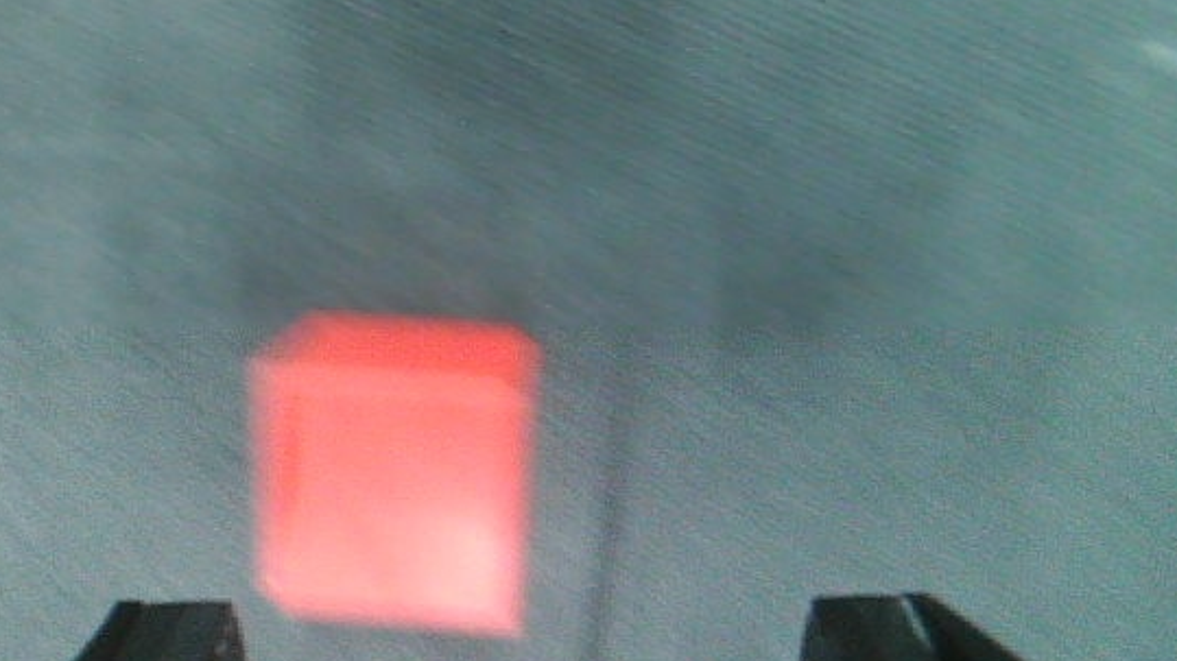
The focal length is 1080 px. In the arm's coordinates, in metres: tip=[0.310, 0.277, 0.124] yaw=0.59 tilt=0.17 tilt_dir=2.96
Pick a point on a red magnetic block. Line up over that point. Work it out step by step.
Red magnetic block: at (391, 424)
Spot straight below the gripper: (529, 555)
Error right in the picture ≈ -0.019 m
Error up in the picture ≈ 0.017 m
Picture right, in the arm's axes = (cos(yaw), sin(yaw)) = (cos(0.59), sin(0.59)) = (0.831, 0.556)
Picture up, in the arm's axes = (-sin(yaw), cos(yaw)) = (-0.556, 0.831)
Move = error right × picture right + error up × picture up = -0.019 × (0.831, 0.556) + 0.017 × (-0.556, 0.831) = (-0.025, 0.004) m
New position = tip + move = (0.310, 0.277) + (-0.025, 0.004) = (0.285, 0.281) m
Length of the move = √((-0.025)² + 0.004²) = 0.025 m
Already lined up (within 0.02 m)? 0.025 ≥ 0.02, so no
